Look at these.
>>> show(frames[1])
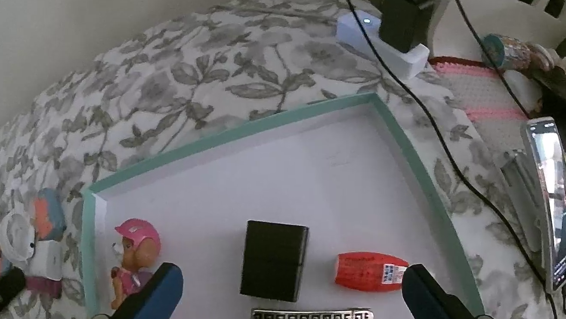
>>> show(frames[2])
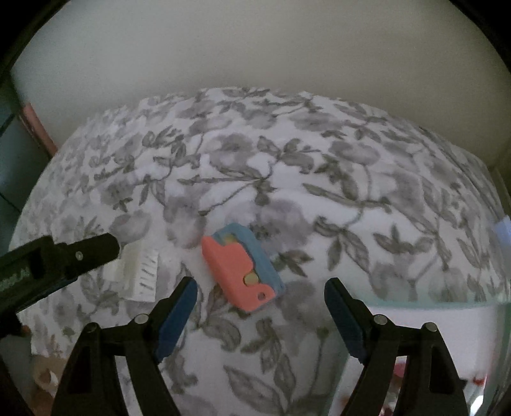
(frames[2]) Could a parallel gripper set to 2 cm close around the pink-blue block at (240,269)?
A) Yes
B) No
B)
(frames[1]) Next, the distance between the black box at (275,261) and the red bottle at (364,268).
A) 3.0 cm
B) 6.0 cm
B)
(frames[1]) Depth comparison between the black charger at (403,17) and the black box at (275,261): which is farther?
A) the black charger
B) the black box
A)
